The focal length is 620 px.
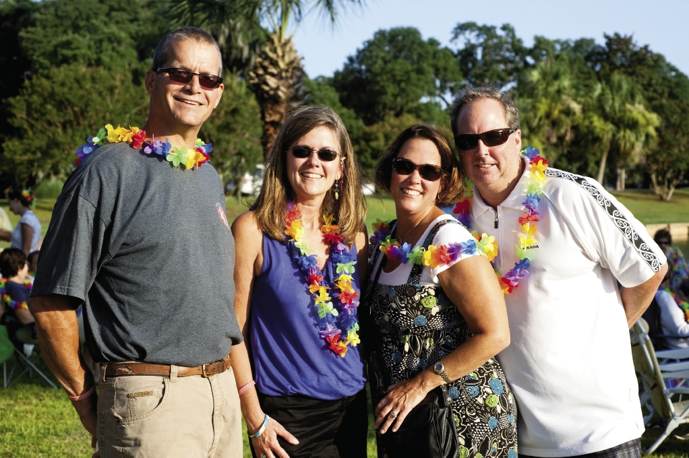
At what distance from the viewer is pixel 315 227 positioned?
9.71ft

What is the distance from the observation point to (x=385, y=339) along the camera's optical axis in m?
2.72

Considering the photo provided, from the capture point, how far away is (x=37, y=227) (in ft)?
28.1

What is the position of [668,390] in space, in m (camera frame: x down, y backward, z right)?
(1.26, -4.82, 2.53)

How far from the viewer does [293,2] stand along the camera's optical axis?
427 inches

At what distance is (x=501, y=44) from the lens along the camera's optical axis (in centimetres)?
5891

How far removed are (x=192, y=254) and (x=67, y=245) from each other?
43 cm

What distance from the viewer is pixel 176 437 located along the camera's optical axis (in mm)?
2232

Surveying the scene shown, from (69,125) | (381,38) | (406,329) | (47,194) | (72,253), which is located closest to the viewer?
(72,253)

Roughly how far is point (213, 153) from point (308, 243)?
2020cm

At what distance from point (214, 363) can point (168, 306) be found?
32 centimetres

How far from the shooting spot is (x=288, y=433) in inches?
105

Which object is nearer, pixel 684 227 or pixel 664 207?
pixel 684 227

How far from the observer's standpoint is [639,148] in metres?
33.1

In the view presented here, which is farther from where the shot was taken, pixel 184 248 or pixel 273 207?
pixel 273 207

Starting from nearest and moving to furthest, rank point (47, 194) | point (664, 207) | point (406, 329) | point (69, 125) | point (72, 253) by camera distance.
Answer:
point (72, 253) → point (406, 329) → point (69, 125) → point (47, 194) → point (664, 207)

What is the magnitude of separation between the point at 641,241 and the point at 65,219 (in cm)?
230

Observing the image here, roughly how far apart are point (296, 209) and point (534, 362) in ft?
4.13

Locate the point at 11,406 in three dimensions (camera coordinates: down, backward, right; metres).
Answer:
(1.71, -5.96, -3.22)

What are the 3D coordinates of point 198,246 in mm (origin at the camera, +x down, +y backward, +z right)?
(68, -2359, -558)

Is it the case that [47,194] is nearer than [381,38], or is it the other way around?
[47,194]

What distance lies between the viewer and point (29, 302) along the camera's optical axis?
216 cm

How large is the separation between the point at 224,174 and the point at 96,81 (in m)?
5.43
